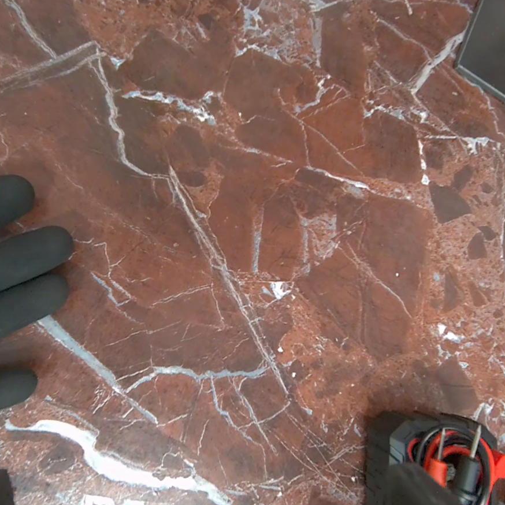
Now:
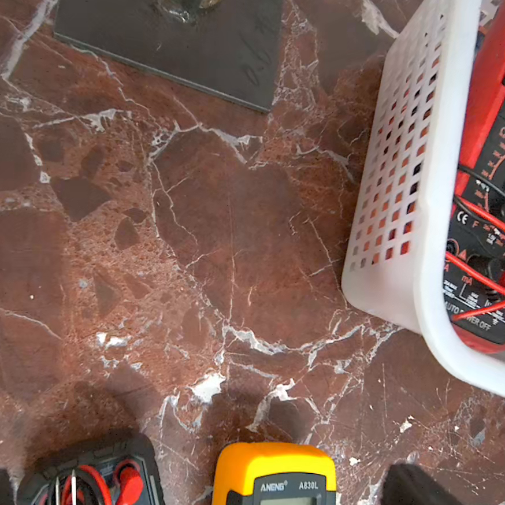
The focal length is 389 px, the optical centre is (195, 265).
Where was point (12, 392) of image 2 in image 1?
[368, 347]
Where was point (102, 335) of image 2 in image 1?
[442, 327]
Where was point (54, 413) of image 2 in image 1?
[393, 379]
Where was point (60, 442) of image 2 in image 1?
[394, 405]
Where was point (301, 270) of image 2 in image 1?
out of view
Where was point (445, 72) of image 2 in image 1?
out of view
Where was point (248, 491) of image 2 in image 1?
out of view
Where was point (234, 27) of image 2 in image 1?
out of view
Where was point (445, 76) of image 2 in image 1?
out of view
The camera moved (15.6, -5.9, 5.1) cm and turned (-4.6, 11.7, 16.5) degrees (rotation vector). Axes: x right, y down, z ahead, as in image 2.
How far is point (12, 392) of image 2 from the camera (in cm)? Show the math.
In image 1: (368, 347)
Lens distortion: small, but non-square pixels can throw off triangulation
Depth by eye ~ 20.2 cm
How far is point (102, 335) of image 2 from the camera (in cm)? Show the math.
In image 1: (442, 327)
Lens distortion: small
With the camera's turn undone = (442, 327) rotated by (4.6, -11.7, -16.5) degrees = (345, 237)
Disparity in x = 345 - 102 = 243 px
Pixels from centre = 345 - 195 = 150 px
Depth = (focal length * move right - pixels from centre * move ahead) / disparity = (389 * 15.6 - 150 * 5.1) / 243 = (6068.4 - 765) / 243 = 5303.4 / 243 = 21.8 cm
